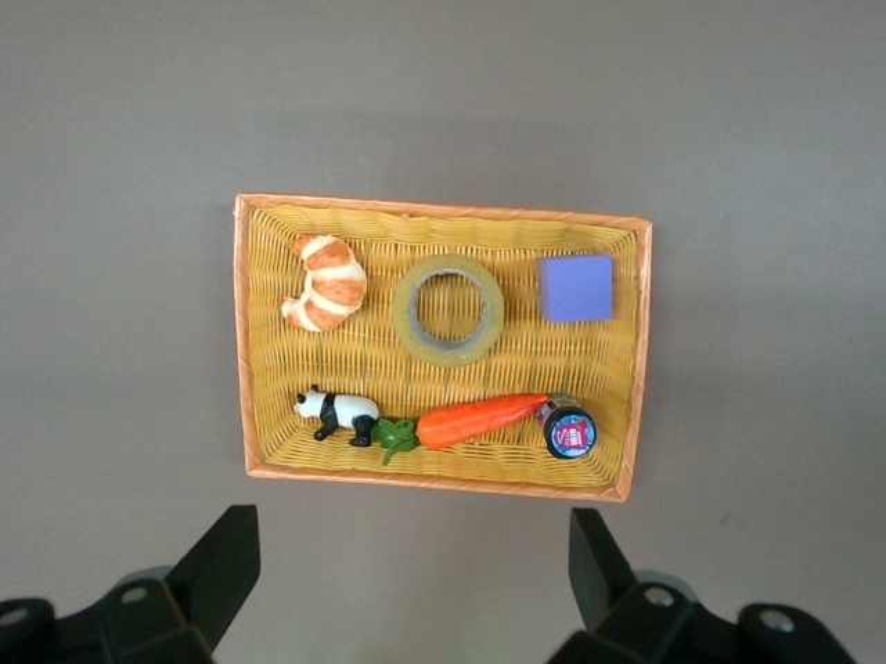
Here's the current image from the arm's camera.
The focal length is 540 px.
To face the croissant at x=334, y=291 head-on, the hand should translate 101 millimetres left and 76 millimetres up.
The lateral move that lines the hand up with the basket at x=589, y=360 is 162 millimetres right.
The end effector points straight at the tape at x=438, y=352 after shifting 0 millimetres right and 16 millimetres up.
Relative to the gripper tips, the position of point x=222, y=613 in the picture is lower.
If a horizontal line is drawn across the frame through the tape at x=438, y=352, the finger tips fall below it.
